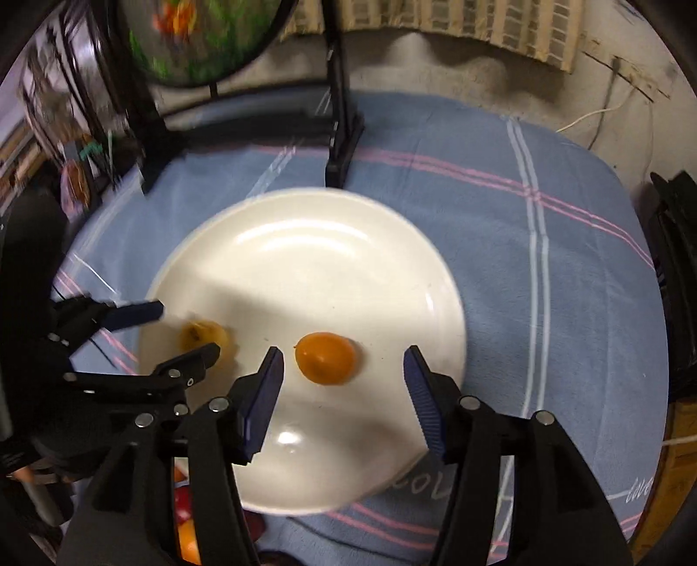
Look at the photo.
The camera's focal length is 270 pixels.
does the surface at column 292, row 349 sit further than 30 centimetres away from the lens
Yes or no?
No
Length of the straight line joining the surface at column 357, row 208 and the surface at column 394, row 119? (in centimetres)
It's about 20.8 centimetres.
How distant is the surface at column 292, row 349 from the surface at column 441, row 146? (in centimetres)
The distance is about 27.9 centimetres.
Along the viewing direction, how far away is the surface at column 441, row 146? (in centimetres)
Roughly 27.9 centimetres from the viewpoint.
Do you think the surface at column 492, row 170 or the surface at column 394, row 119 is closer to the camera?
The surface at column 492, row 170 is nearer.
